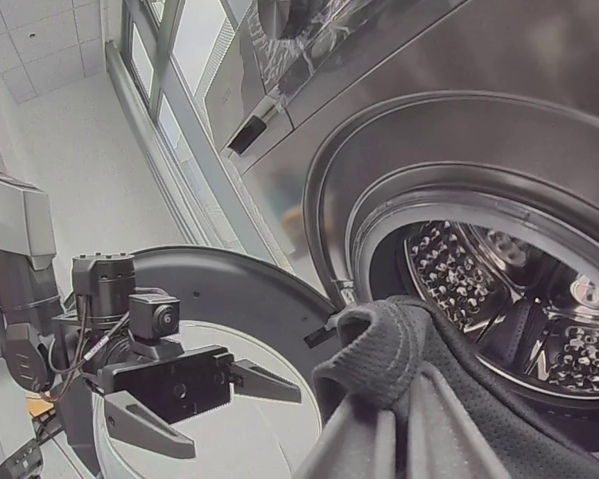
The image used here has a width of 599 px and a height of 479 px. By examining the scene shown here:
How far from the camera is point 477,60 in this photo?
147 millimetres

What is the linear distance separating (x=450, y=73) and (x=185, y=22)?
8.361 feet

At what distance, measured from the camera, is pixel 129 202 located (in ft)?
13.015

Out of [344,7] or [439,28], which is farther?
[344,7]

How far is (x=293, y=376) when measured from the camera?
1.470 ft

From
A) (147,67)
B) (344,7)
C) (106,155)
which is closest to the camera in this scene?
(344,7)

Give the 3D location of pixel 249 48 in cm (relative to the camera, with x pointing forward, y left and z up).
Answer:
(31.5, 5.3, 17.6)

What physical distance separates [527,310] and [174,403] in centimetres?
53.4

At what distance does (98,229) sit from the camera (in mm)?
3829

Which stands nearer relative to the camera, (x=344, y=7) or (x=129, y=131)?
(x=344, y=7)

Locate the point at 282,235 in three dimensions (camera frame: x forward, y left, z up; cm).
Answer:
(48.8, 2.3, 0.5)

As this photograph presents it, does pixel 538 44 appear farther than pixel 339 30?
No

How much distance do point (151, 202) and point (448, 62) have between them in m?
4.257

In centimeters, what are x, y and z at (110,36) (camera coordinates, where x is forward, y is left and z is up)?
(340.5, 214.5, 204.0)

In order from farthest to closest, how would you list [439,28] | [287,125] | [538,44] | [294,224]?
[294,224]
[287,125]
[439,28]
[538,44]

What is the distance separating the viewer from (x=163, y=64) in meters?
2.681

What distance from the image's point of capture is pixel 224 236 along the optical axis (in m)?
3.824

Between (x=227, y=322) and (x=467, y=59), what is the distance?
38.2cm

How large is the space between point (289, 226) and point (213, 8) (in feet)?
6.186

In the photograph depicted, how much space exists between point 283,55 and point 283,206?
199mm

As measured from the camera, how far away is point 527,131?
15.0cm

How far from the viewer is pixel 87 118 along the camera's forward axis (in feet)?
12.646

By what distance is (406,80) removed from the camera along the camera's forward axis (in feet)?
0.624
